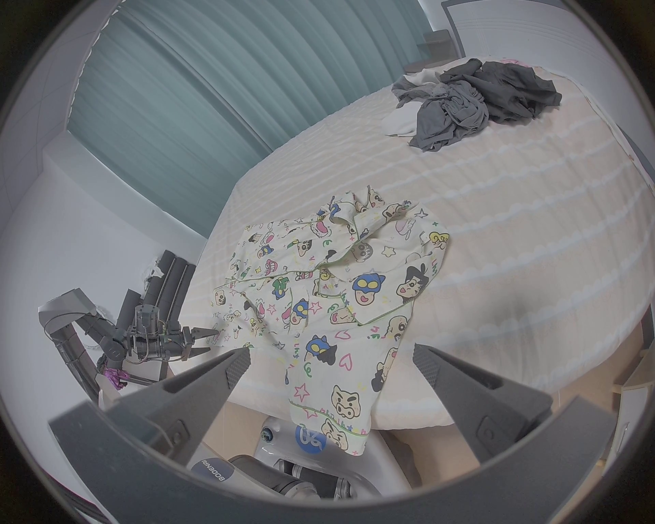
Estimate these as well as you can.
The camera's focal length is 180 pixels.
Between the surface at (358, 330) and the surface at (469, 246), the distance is 20.3 centimetres.
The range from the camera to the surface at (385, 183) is 36.4 centimetres.
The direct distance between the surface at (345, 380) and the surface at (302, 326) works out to 12.1 centimetres.
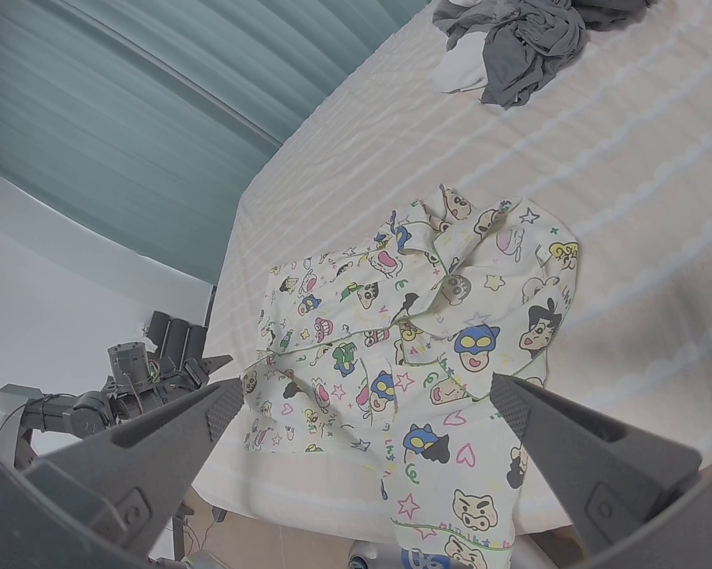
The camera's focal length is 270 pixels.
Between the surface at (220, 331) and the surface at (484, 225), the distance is 88.4 centimetres.
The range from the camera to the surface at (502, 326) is 22.7 centimetres.
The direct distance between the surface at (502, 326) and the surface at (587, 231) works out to 13.6 centimetres.
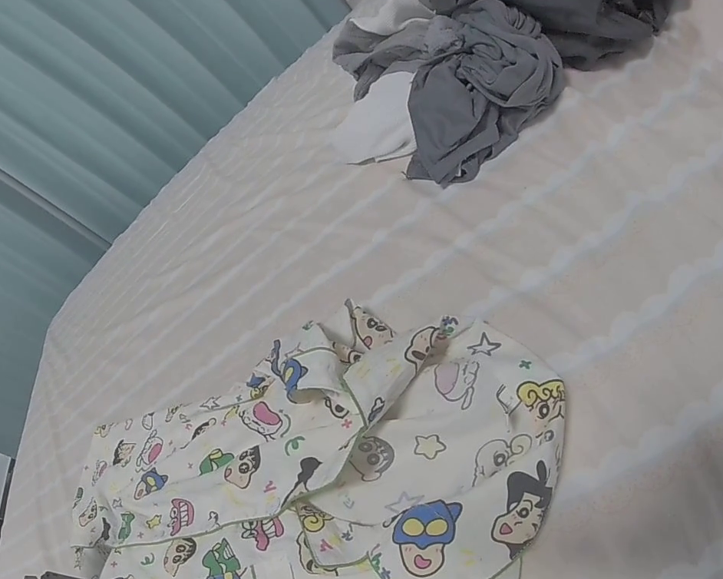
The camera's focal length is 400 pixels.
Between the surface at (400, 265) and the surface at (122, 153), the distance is 136.5 centimetres.
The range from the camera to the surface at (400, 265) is 42.1 centimetres.
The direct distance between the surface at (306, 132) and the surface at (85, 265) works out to 125.7 centimetres.
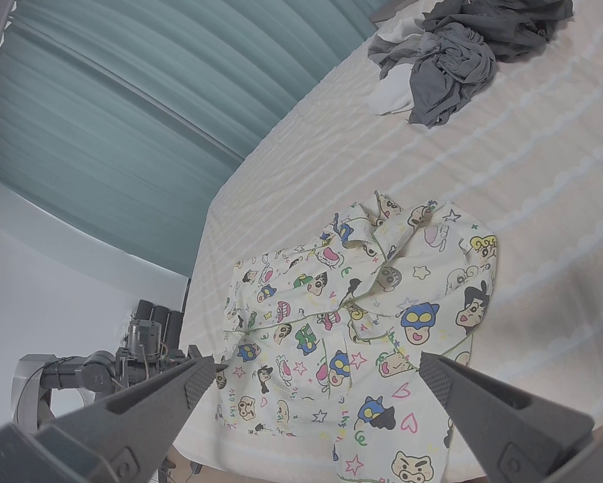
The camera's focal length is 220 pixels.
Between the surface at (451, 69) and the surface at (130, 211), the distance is 239.1 centimetres.
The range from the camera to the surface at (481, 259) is 21.0 centimetres.
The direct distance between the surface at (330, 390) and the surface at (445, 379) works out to 26.6 centimetres.
